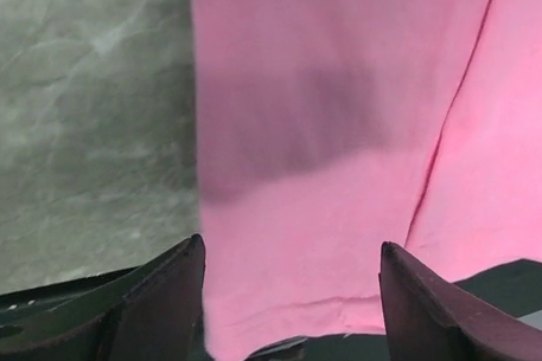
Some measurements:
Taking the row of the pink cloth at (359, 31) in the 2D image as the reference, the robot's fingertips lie below it.
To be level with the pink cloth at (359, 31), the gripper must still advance 7 centimetres.
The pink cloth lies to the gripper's right.
